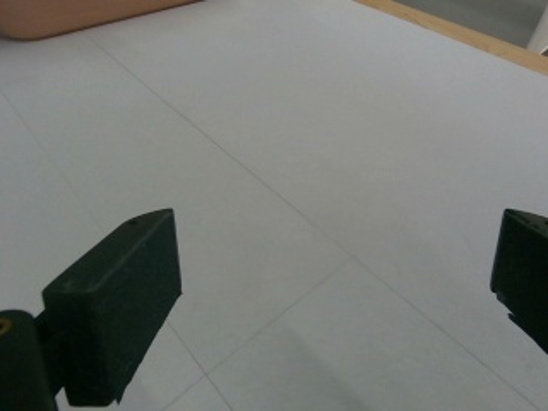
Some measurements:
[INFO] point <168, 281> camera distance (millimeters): 91
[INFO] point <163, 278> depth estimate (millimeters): 88
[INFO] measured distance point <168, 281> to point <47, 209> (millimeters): 171
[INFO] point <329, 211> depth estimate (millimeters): 222
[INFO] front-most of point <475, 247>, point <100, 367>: point <100, 367>
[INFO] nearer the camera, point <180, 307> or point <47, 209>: point <180, 307>
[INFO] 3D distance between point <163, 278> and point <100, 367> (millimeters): 25
